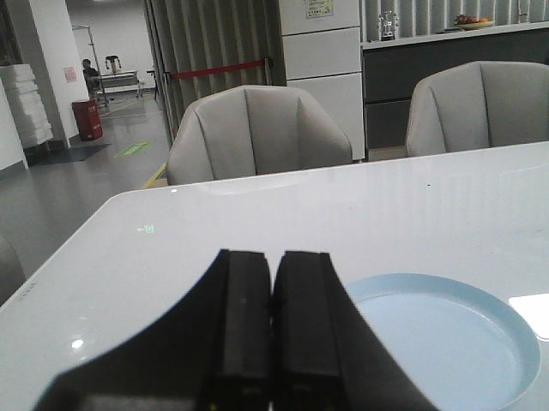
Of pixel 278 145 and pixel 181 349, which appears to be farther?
pixel 278 145

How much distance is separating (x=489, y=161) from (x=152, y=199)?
0.676m

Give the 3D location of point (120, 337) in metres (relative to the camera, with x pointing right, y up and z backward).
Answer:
(-0.163, -0.160, -0.446)

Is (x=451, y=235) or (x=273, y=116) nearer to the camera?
(x=451, y=235)

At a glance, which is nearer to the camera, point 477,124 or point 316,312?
point 316,312

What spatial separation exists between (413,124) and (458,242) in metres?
0.559

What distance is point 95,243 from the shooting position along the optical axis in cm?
69.7

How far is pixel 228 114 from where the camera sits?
1.194m

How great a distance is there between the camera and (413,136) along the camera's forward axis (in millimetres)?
1022

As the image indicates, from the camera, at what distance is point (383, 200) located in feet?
2.312

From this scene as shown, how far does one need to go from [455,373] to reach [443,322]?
0.220ft

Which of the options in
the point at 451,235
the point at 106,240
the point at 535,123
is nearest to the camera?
the point at 451,235

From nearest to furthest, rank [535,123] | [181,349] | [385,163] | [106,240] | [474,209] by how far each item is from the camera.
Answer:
1. [181,349]
2. [474,209]
3. [106,240]
4. [385,163]
5. [535,123]

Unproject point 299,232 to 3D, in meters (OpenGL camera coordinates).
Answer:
(0.037, -0.069, -0.631)

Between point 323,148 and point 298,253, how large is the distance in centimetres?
104.6

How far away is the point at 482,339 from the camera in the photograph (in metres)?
0.373

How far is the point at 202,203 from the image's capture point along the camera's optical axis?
0.812m

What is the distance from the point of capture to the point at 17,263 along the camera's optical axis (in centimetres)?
72.7

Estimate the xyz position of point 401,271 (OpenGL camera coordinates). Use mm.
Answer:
(148, -100, -497)

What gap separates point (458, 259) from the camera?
1.651 ft

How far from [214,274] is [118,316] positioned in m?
0.438

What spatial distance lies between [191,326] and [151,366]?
1.3 centimetres

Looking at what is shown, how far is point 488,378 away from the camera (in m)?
0.332
